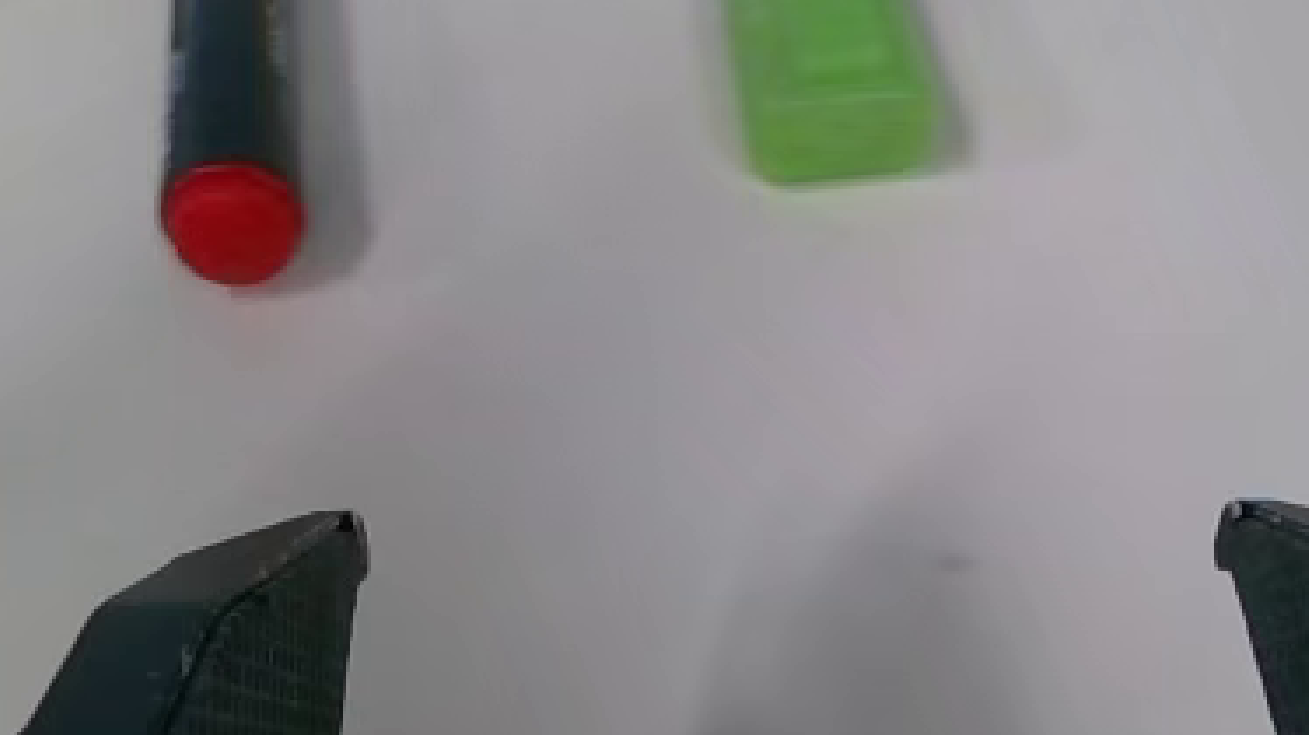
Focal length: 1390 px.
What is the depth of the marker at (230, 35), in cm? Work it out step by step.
Physical size ≈ 1.6 cm
Edge pixels: (173, 35), (285, 35)
Apparent size = 285 − 173 = 112 px
Depth = focal length × physical size / apparent size = 1390 × 1.6 / 112 = 19.9 cm
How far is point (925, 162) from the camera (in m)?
0.201
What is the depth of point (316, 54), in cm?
22.2
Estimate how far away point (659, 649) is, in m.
0.151
